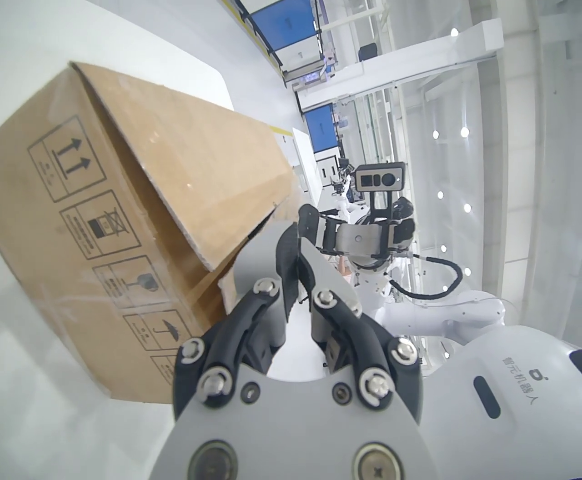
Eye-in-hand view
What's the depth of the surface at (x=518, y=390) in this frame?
11.3 in.
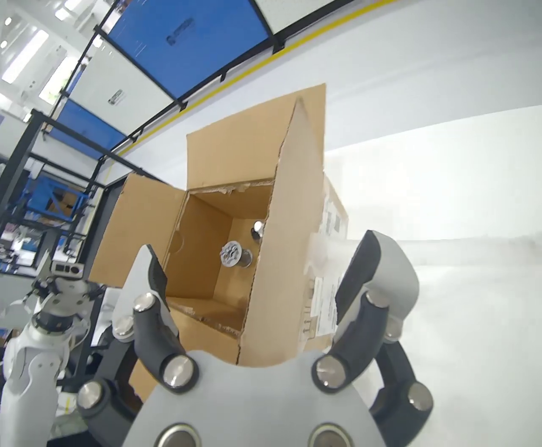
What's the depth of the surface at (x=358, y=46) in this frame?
51.9 in.
